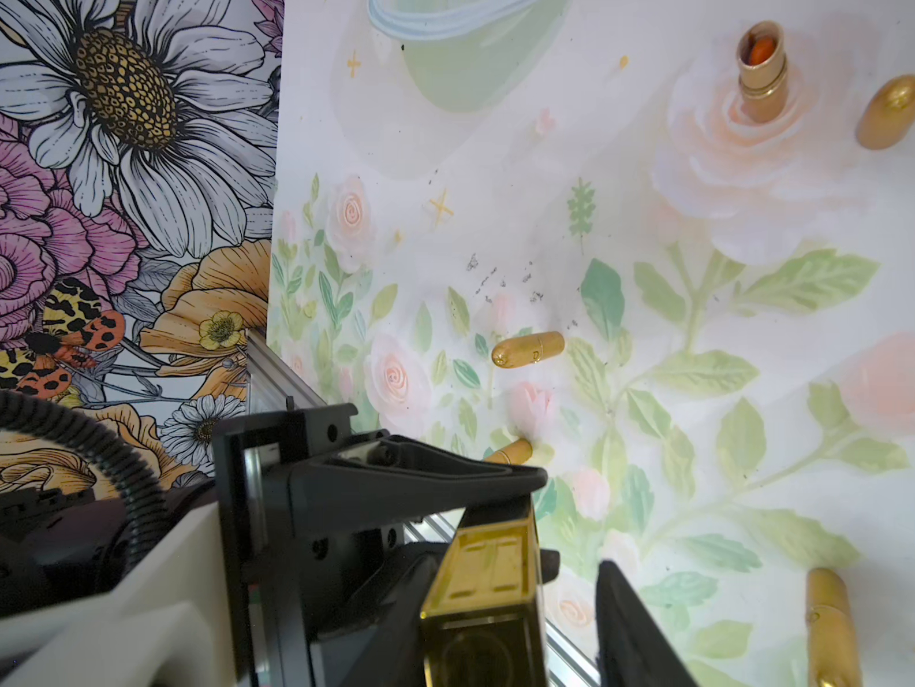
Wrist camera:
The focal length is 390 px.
The arm's lateral step to align the jaws with the gold cap at [481, 569] is 0.8 cm to the left.
Aligning the fingers with the gold cap at [481, 569], as seen in the wrist camera, takes a vertical move of 0.9 cm up.
The gold cap at [481, 569] appears at a camera distance of 8.7 cm.
